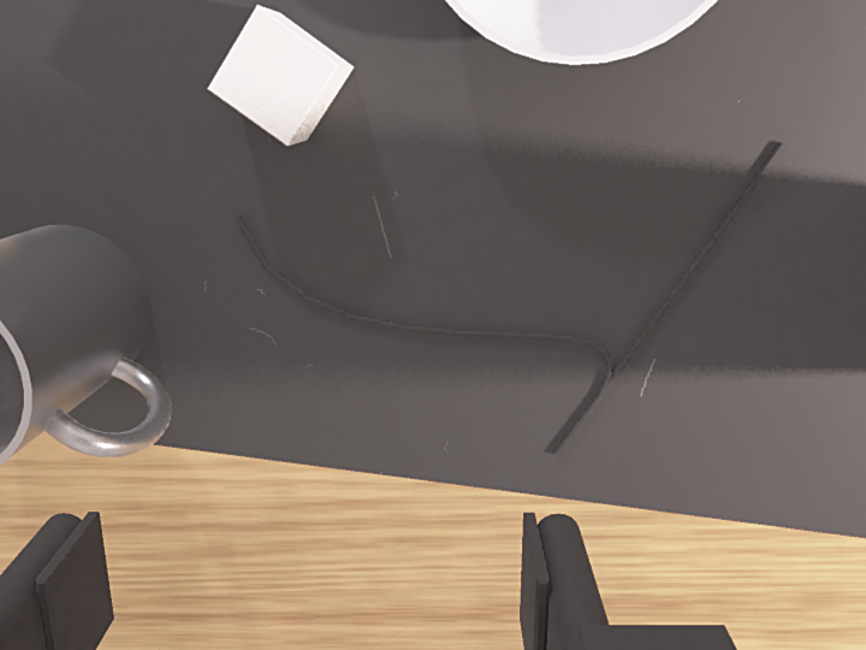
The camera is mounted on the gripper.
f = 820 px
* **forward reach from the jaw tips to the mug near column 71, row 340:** 18.7 centimeters
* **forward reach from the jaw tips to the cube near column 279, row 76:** 22.2 centimeters
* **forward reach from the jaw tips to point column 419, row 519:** 25.3 centimeters
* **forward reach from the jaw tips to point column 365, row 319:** 25.4 centimeters
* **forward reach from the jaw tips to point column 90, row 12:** 26.6 centimeters
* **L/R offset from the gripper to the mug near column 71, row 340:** left by 12.4 centimeters
